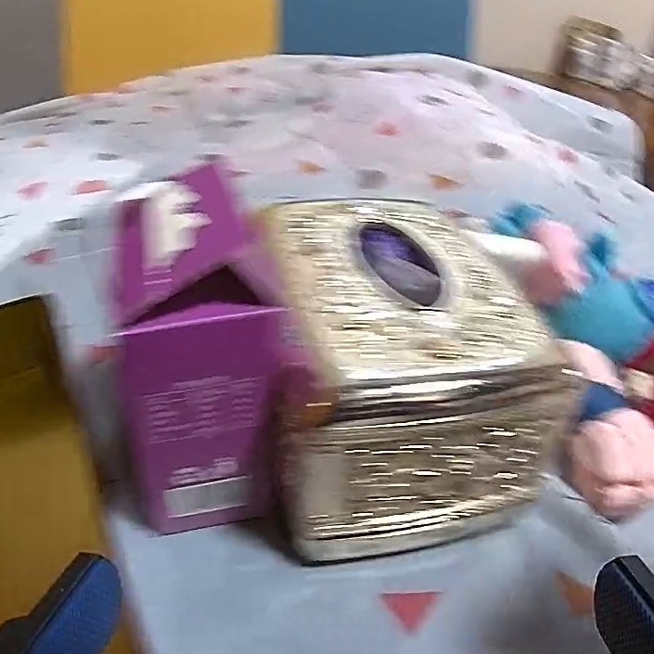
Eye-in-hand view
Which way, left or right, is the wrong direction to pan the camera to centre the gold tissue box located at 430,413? Left.
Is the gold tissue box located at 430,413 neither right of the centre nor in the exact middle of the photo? No.
